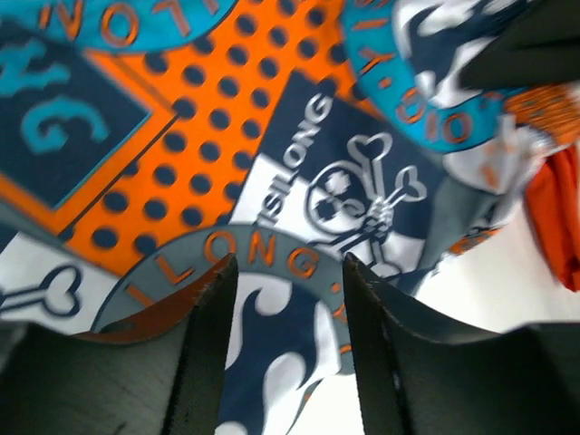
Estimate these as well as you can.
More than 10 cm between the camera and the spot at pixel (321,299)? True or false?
true
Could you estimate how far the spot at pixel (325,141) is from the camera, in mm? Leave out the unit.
219
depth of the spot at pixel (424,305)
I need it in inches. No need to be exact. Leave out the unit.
4
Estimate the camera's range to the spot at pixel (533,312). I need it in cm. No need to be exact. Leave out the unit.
35
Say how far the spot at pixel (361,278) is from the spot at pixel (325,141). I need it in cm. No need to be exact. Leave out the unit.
12
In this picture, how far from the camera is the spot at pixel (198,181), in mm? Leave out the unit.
187
